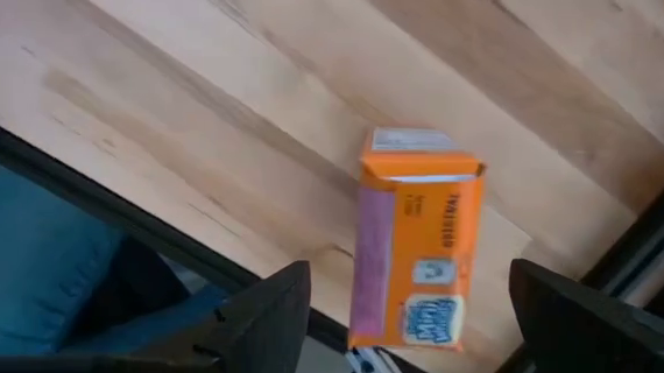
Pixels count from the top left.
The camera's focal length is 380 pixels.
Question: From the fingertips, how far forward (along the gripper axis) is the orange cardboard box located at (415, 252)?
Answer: 17 mm

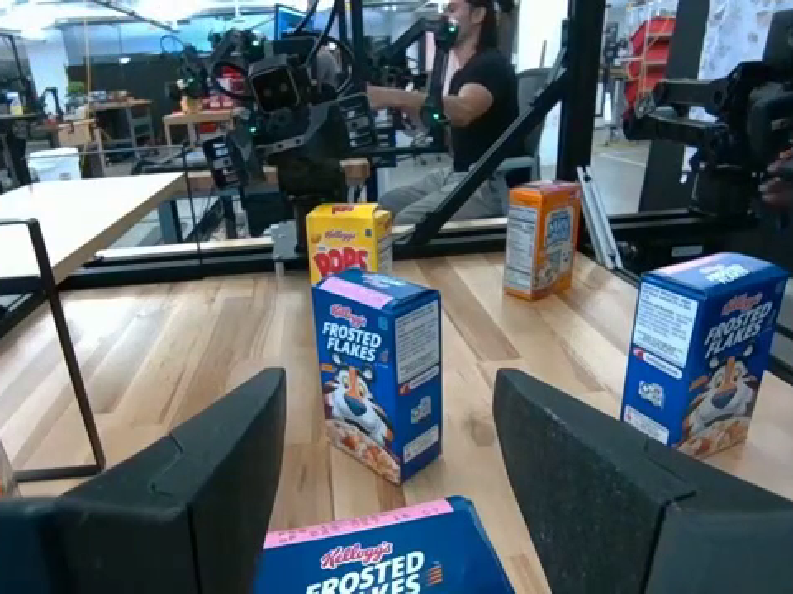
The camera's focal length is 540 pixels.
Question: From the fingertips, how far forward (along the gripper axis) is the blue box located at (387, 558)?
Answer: 9 mm

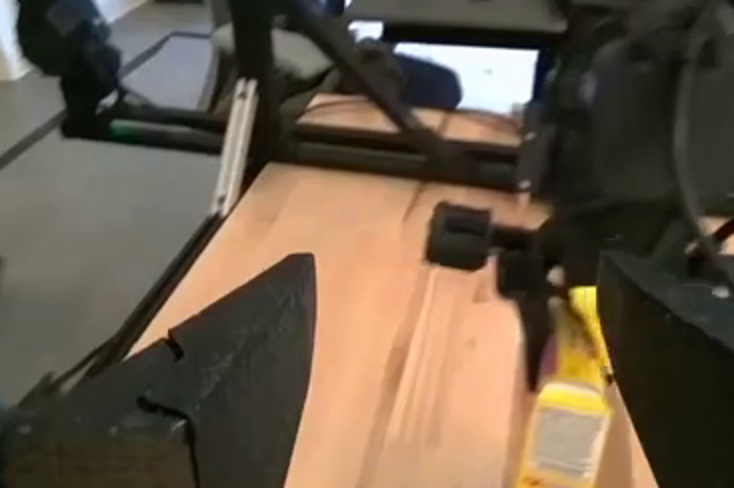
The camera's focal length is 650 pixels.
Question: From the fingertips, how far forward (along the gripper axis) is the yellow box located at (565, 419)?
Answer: 168 mm

